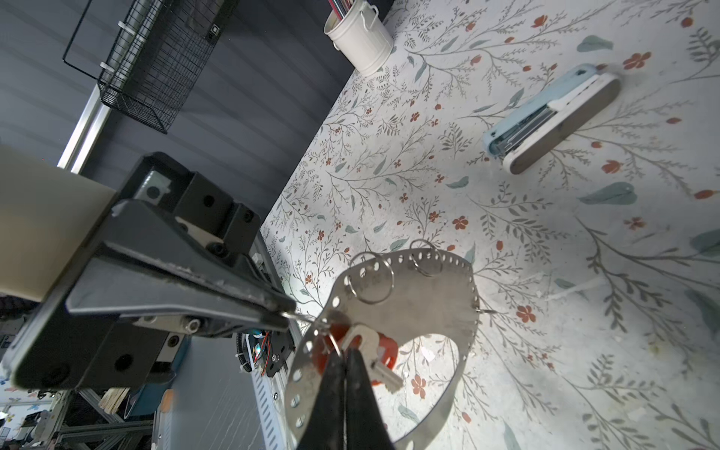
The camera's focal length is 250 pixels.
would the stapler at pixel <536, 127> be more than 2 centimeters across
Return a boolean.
true
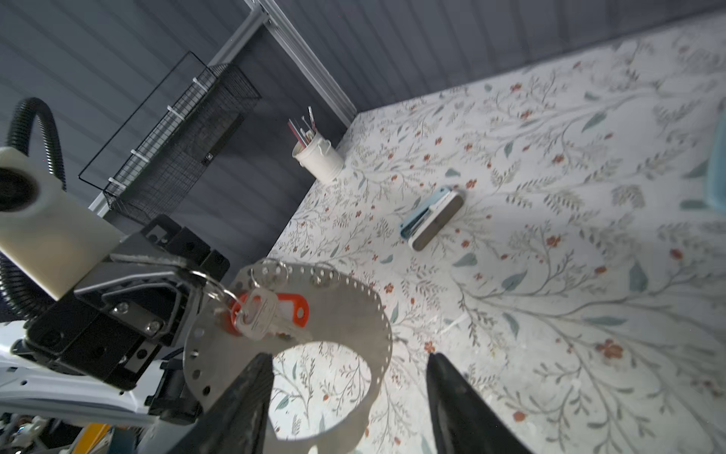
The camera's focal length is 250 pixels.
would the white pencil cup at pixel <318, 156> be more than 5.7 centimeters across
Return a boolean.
true
